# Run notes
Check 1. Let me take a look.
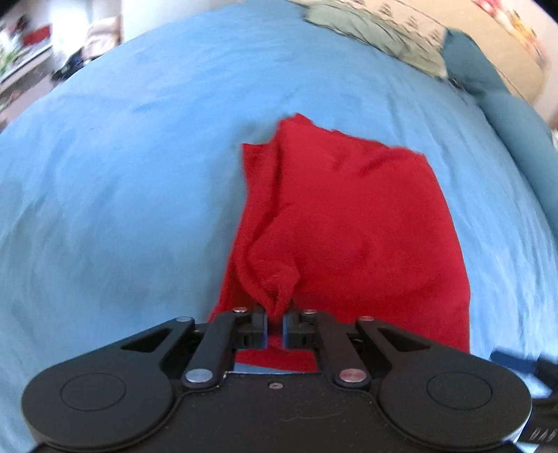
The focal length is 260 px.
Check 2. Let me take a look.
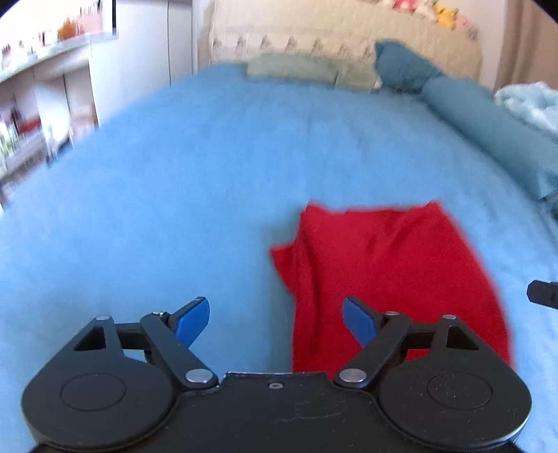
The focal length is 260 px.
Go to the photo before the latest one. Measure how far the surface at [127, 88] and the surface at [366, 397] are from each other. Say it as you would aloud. thirty-nine centimetres
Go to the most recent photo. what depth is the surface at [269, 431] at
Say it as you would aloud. four centimetres
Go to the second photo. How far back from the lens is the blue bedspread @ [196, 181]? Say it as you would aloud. thirty-six centimetres
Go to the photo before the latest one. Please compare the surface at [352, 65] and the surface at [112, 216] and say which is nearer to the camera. the surface at [112, 216]
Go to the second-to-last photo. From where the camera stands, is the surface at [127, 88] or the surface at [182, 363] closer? the surface at [182, 363]
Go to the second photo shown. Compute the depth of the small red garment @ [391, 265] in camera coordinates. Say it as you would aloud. twenty-six centimetres
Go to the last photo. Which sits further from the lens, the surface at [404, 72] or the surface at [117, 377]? the surface at [404, 72]
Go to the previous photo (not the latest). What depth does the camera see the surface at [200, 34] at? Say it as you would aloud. forty centimetres
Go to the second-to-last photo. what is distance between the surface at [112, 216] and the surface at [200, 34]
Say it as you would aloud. forty-eight centimetres
